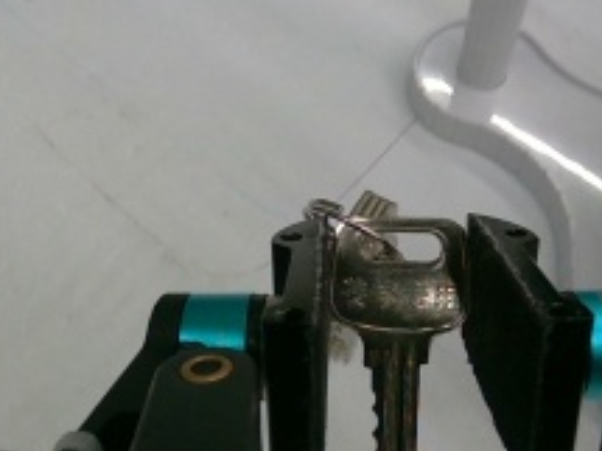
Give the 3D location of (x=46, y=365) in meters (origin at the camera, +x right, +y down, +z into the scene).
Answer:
(-0.091, 0.051, 0.222)

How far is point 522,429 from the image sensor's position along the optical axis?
0.080m

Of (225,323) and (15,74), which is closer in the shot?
(225,323)

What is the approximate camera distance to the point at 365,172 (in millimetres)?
248

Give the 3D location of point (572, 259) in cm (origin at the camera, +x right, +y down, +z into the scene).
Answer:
(9.6, 1.2, 21.0)

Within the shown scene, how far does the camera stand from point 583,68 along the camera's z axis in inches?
9.94

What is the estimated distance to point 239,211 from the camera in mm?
245

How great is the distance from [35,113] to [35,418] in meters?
0.135

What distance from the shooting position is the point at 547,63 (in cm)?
25.0

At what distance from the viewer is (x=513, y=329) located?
82mm

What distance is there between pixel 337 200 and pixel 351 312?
0.155m

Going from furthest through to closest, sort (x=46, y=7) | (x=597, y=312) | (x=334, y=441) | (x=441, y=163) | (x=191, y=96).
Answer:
(x=46, y=7) > (x=191, y=96) > (x=441, y=163) > (x=334, y=441) > (x=597, y=312)

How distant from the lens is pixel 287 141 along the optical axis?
25.8 centimetres

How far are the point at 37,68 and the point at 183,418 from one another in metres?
0.269

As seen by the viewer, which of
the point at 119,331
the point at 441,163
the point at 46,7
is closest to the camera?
the point at 119,331

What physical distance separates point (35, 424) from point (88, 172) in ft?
0.336

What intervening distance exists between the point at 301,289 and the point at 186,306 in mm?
16

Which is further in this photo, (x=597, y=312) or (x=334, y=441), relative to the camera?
(x=334, y=441)

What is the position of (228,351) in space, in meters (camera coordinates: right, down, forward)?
(-0.009, 0.015, 0.073)

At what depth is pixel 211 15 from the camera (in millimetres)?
296

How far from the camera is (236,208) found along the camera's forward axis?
24.6 cm

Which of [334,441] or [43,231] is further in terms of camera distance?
[43,231]

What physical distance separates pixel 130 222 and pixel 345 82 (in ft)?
0.361
